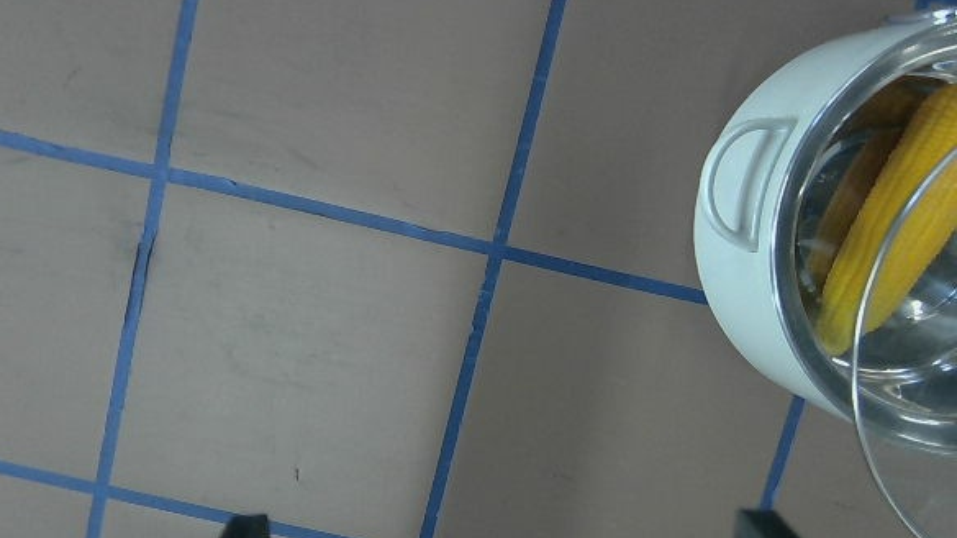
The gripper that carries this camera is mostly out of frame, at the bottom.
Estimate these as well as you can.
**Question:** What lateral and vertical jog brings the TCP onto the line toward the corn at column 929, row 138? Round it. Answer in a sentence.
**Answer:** In its own frame, the gripper should go toward the corn at column 929, row 138 by 28 cm to the right and 10 cm up.

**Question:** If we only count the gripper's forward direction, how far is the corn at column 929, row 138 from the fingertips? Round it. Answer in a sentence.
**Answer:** Looking down the gripper's axis, the fingertips are behind the corn at column 929, row 138 by 29 cm.

